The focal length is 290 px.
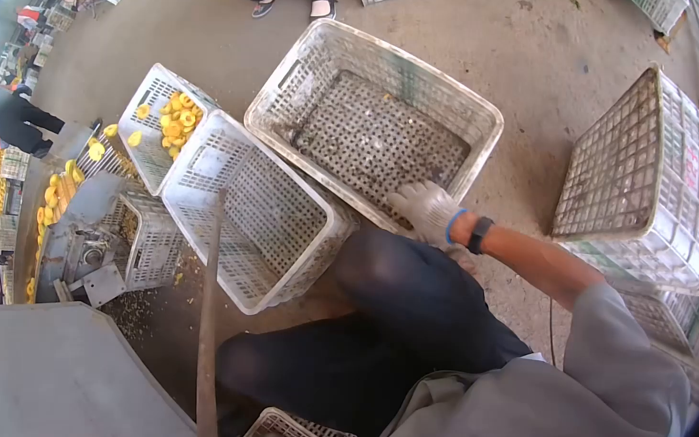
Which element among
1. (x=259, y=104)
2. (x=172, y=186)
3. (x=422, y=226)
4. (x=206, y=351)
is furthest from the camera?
(x=172, y=186)

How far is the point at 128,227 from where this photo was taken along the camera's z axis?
1.18 metres

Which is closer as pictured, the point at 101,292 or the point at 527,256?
the point at 527,256

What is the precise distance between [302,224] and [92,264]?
2.472 feet

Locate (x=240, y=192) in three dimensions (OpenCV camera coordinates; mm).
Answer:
(-389, -93, 1006)

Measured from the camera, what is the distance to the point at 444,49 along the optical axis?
34.05 inches

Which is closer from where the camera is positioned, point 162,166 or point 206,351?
point 206,351

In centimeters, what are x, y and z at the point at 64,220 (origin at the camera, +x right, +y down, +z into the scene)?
(-86.2, 2.1, 58.0)

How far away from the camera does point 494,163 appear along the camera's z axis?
81.2 centimetres

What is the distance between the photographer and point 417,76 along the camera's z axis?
0.64 m

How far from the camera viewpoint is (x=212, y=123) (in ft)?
2.57

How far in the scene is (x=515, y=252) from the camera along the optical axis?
0.39m

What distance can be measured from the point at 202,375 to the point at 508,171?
88.6cm

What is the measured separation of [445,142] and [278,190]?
56.5cm

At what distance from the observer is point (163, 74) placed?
3.161 ft

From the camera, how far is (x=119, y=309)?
116.3 cm

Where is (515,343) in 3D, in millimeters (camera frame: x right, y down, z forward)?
(321, 234, 455)

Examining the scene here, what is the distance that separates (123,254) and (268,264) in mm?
790

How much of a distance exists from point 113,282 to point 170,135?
0.67 metres

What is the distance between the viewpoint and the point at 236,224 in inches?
39.80

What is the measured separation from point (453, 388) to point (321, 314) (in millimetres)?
544

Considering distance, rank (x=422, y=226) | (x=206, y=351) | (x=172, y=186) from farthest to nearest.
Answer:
(x=172, y=186)
(x=422, y=226)
(x=206, y=351)

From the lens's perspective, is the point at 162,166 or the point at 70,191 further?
the point at 162,166
